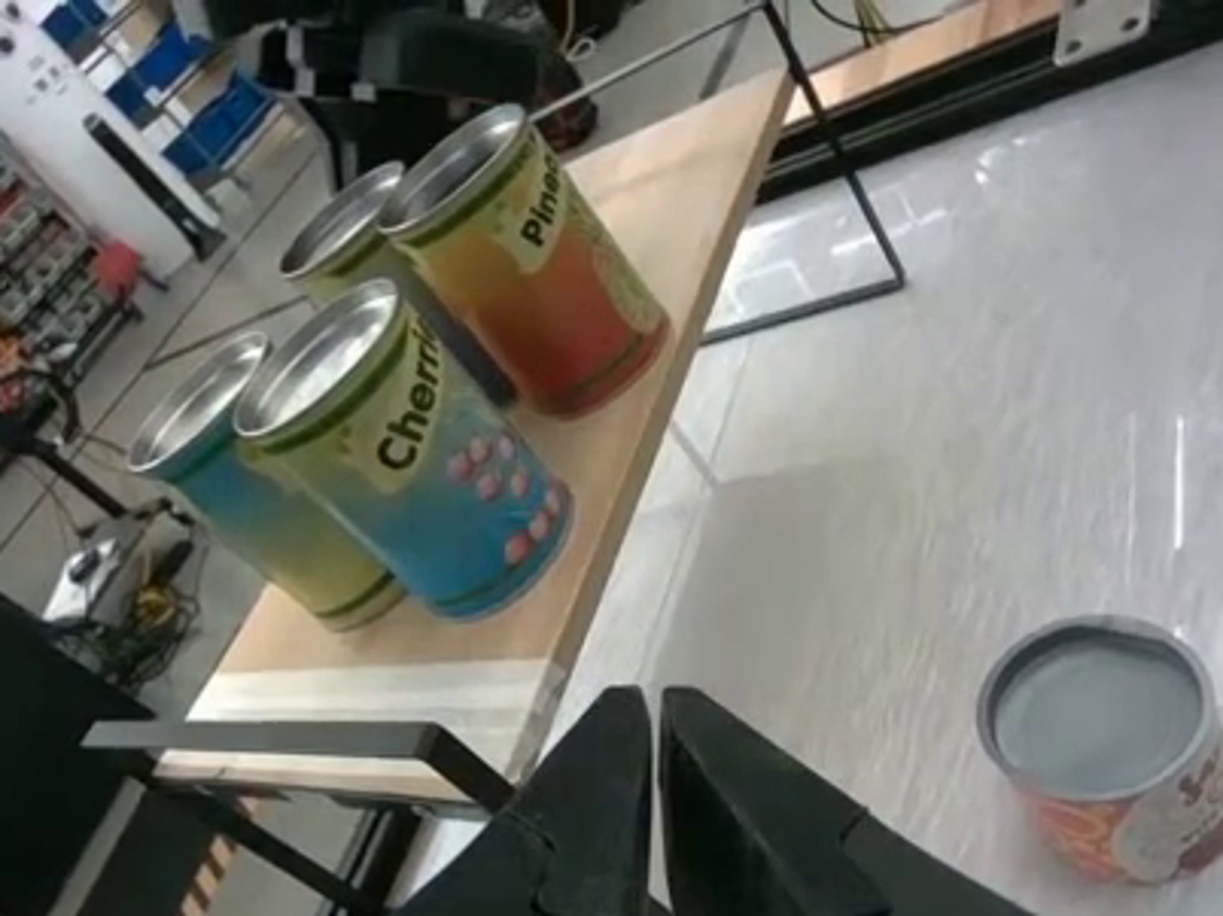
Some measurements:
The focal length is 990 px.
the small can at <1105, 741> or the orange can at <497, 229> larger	The orange can.
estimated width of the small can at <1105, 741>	58 mm.
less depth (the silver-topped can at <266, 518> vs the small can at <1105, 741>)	The small can.
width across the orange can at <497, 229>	61 mm.
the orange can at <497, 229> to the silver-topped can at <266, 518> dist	129 mm.
